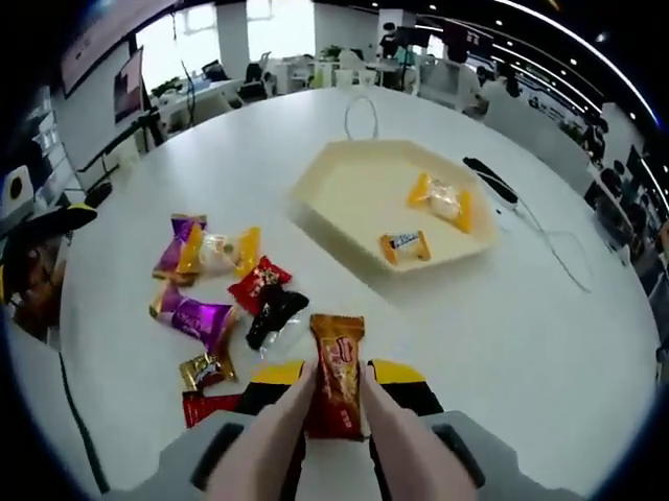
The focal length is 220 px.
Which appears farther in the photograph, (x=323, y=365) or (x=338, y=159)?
(x=338, y=159)

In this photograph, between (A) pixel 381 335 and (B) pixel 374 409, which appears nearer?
(B) pixel 374 409

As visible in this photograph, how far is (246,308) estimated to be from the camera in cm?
15.1

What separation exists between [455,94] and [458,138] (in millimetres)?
1527

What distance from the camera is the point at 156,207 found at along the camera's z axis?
0.233 meters

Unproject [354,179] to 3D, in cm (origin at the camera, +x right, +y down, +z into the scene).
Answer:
(1.9, -9.3, 24.4)

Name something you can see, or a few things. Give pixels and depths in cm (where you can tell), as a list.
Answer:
- orange-brown wrapped snack (337, 386): 11.5 cm
- white table (544, 324)
- cream tray (344, 192): 23.0 cm

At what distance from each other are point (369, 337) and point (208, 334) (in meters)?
0.112

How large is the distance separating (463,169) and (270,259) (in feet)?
0.826

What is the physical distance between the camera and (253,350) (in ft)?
0.449

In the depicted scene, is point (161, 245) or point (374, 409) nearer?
point (374, 409)

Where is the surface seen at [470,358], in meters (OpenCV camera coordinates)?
(0.101, 0.076, 0.134)

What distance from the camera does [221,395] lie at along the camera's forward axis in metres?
0.112

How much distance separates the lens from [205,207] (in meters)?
0.227

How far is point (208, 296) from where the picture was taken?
158 mm

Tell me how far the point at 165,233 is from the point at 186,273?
3.70 inches

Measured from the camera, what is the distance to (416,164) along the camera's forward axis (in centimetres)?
26.8

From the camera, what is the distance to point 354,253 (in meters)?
0.191
